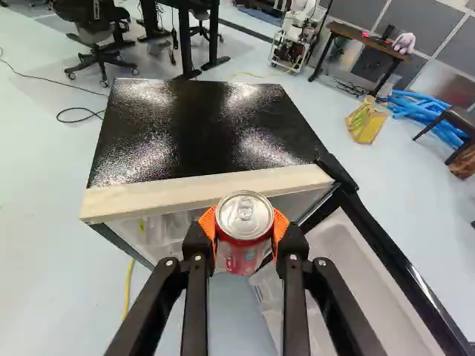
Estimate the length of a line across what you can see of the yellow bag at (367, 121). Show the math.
Real size ~ 36.2 cm
Opposite edges: (355, 110), (378, 132)
Apparent size = sqrt((378 - 355)**2 + (132 - 110)**2) = 32 px
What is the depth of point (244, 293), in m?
0.918
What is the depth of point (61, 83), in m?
1.607
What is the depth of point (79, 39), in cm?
213.7
